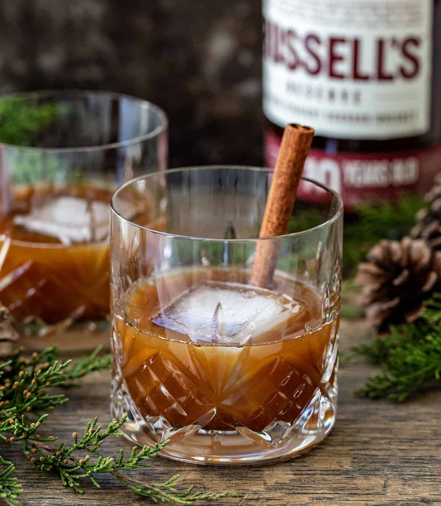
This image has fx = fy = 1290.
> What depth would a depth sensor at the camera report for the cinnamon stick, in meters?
~0.488 meters
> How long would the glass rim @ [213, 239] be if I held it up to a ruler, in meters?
~0.085 meters
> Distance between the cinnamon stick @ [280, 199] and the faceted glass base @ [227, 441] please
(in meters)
~0.093 meters
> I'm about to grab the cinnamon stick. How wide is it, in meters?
~0.010 meters
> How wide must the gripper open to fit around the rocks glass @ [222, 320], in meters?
~0.083 meters
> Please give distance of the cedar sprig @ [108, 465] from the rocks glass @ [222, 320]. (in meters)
~0.064 meters
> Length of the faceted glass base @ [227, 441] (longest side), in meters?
~0.073 meters
